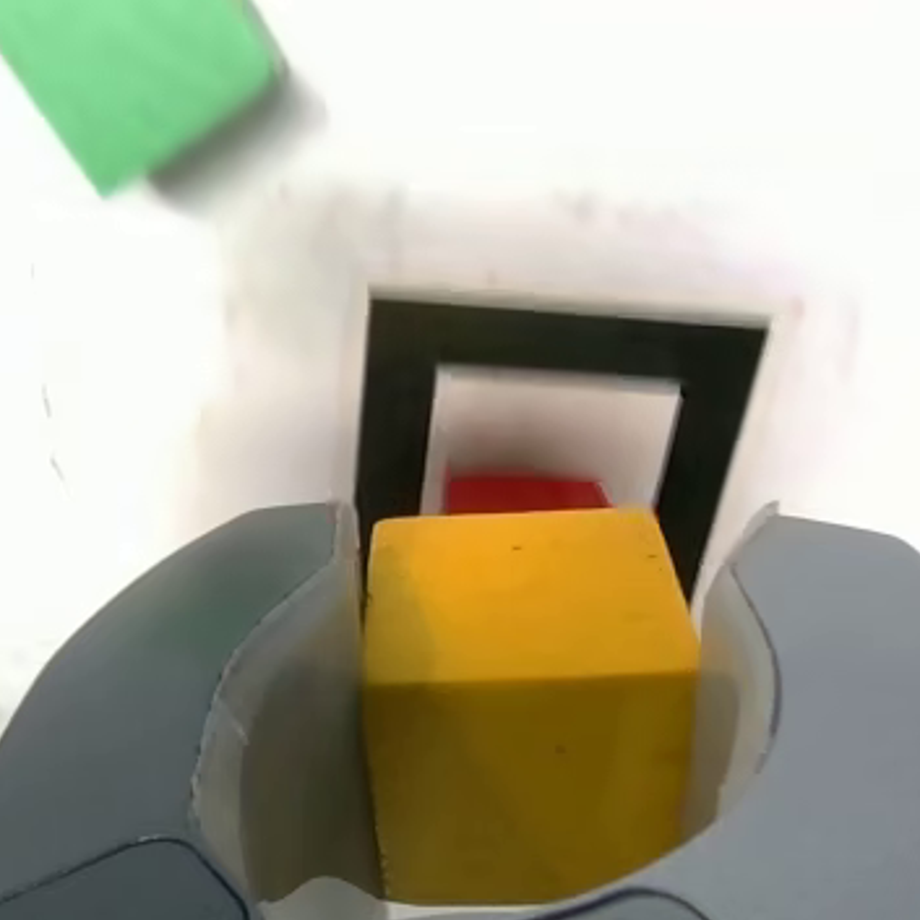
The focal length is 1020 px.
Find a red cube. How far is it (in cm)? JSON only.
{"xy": [527, 488], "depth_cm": 26.4}
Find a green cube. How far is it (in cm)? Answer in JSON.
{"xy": [126, 66], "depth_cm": 17.8}
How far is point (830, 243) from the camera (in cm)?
23.5
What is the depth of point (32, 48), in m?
0.17
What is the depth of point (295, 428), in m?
0.26
